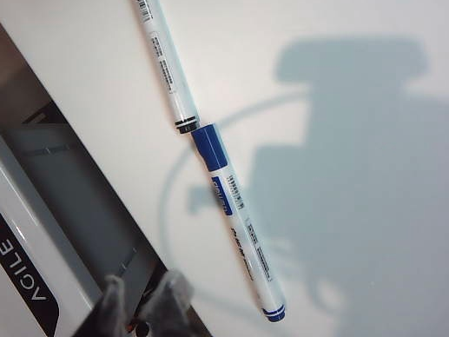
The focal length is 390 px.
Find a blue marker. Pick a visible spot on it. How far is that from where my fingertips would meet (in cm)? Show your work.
Where the fingertips would meet: at (141, 281), depth ~ 9.6 cm
Blue marker: at (207, 139), depth ~ 27.0 cm
Forward = object depth - fingertip depth = 27.0 - 9.6 = 17.4 cm
Right of the fingertips ~ 2.8 cm
Down from the fingertips ~ -2.9 cm
Straight-line distance = sqrt(forward**2 + right**2 + down**2) = sqrt(17.4**2 + 2.8**2 + (-2.9)**2) = 17.9 cm
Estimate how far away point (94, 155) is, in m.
0.307
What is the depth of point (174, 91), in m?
0.271
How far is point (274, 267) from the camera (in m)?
0.284
